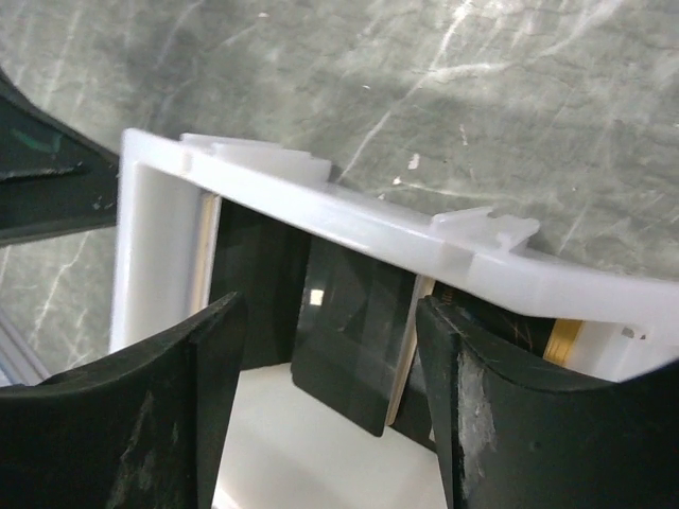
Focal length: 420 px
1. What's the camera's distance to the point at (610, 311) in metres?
Looks like 0.086 meters.
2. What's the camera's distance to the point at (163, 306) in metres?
Looks like 0.168 meters.
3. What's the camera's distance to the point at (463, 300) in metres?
Looks like 0.157 meters.
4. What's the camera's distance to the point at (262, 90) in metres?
Looks like 0.209 meters.
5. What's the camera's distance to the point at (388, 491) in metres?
Looks like 0.155 meters.
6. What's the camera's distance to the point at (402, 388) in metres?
Looks like 0.179 meters.
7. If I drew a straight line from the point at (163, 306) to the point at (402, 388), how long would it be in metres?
Looks like 0.105 meters.
